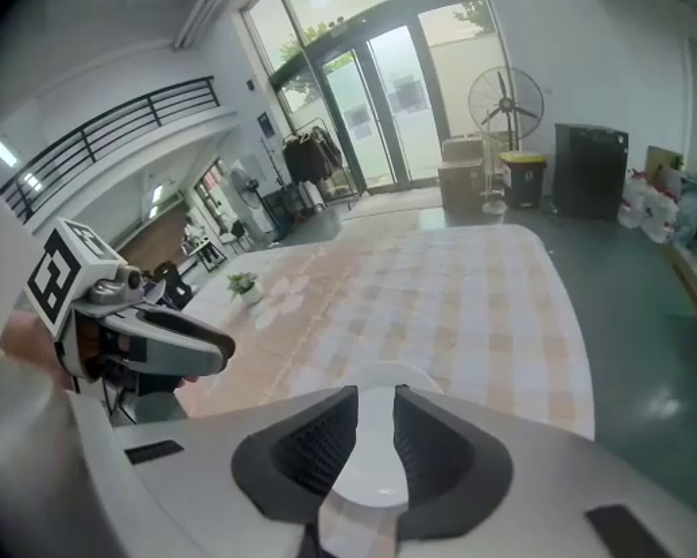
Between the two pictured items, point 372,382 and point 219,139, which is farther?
point 219,139

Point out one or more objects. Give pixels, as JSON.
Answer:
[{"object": "standing fan", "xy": [506, 105]}, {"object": "black balcony railing", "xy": [123, 130]}]

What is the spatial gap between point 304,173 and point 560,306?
3663 mm

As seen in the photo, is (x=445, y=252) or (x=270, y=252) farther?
(x=270, y=252)

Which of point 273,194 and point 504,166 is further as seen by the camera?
point 273,194

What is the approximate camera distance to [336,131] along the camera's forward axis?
9.683 ft

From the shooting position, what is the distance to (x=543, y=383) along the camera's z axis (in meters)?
0.14

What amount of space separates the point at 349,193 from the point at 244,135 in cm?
245.7

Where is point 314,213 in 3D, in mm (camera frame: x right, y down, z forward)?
(-695, -1312, 4004)

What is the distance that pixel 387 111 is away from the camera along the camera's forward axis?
7.951ft

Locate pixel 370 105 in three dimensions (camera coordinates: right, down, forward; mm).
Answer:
(234, -2582, 2475)

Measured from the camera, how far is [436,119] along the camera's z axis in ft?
7.16

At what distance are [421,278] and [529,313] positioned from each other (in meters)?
0.19

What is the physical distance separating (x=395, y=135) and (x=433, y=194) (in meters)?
1.09

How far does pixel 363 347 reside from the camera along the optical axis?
28.9 centimetres

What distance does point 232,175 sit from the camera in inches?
141.32

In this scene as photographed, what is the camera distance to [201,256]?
4.63 m

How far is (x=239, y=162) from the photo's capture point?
3.51 m
